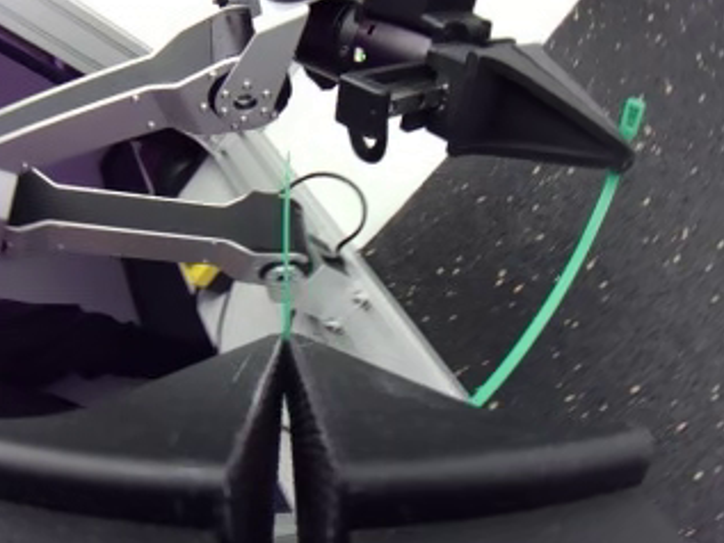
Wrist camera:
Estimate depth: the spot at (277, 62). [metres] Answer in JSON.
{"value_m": 0.249}
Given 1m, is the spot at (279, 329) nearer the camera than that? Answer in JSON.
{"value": true}
